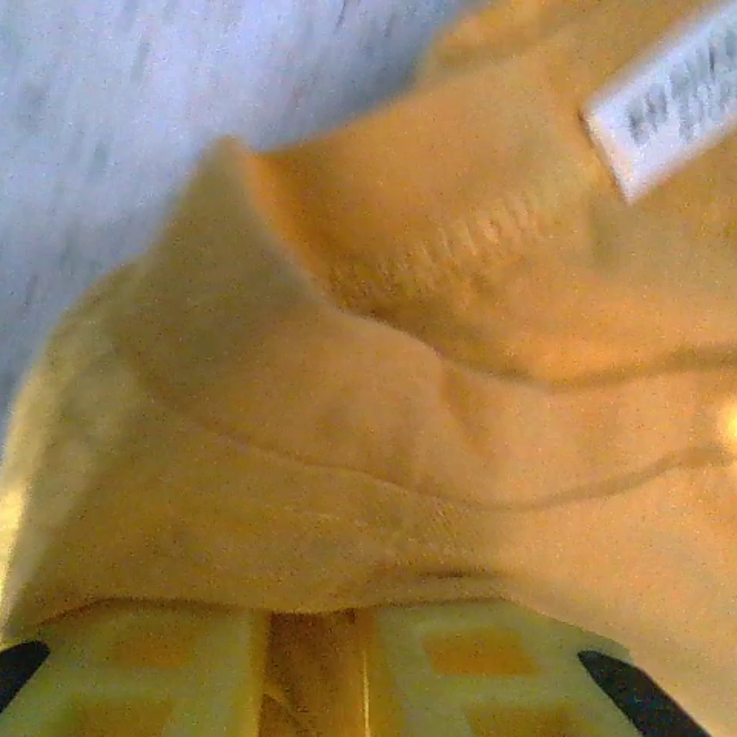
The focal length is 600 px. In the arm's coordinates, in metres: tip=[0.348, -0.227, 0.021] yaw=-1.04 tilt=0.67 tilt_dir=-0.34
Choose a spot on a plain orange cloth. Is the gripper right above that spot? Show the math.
Plain orange cloth: pixel (426, 399)
Spot straight below the gripper: (310, 587)
Error right in the image ~ 0.014 m
Error up in the image ~ 0.030 m
Image right, in the arm's axes = (cos(yaw), sin(yaw)) = (cos(-1.04), sin(-1.04)) = (0.506, -0.862)
Image up, in the arm's axes = (-sin(yaw), cos(yaw)) = (0.862, 0.506)
Move = error right * image right + error up * image up = 0.014 * (0.506, -0.862) + 0.030 * (0.862, 0.506) = (0.033, 0.003) m
Target = tip + move = (0.348, -0.227) + (0.033, 0.003) = (0.381, -0.224) m
Length of the move = sqrt(0.033**2 + 0.003**2) = 0.033 m
Lined up (within 0.02 m)? 0.033 >= 0.02, so no
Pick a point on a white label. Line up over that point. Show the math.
White label: pixel (694, 85)
Spot straight below the gripper: (310, 587)
Error right in the image ~ 0.060 m
Error up in the image ~ 0.081 m
Image right, in the arm's axes = (cos(yaw), sin(yaw)) = (cos(-1.04), sin(-1.04)) = (0.506, -0.862)
Image up, in the arm's axes = (-sin(yaw), cos(yaw)) = (0.862, 0.506)
Move = error right * image right + error up * image up = 0.060 * (0.506, -0.862) + 0.081 * (0.862, 0.506) = (0.100, -0.011) m
Target = tip + move = (0.348, -0.227) + (0.100, -0.011) = (0.448, -0.238) m
Length of the move = sqrt(0.100**2 + (-0.011)**2) = 0.101 m
Lined up already (within 0.02 m)? 0.101 >= 0.02, so no
